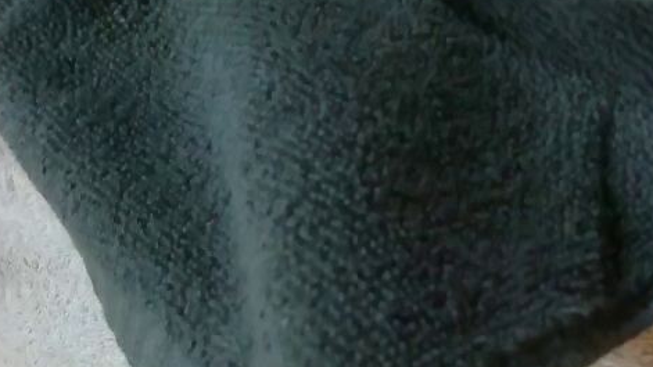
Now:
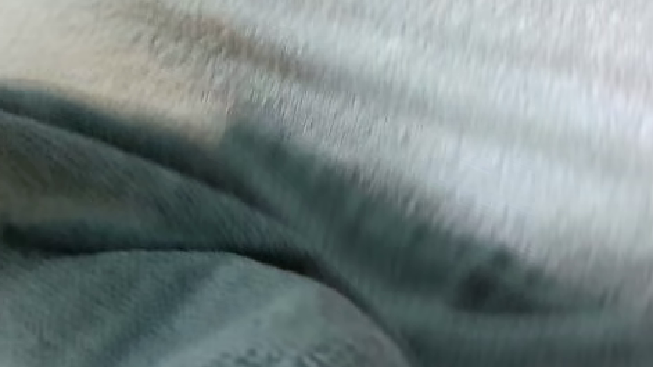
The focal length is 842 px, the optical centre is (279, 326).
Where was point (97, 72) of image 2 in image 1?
out of view
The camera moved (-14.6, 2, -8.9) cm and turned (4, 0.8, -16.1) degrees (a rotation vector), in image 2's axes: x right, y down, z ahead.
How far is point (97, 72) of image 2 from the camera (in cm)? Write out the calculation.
Same point in image 1: out of view, so can't triangulate
Estimated depth ≈ 51.8 cm
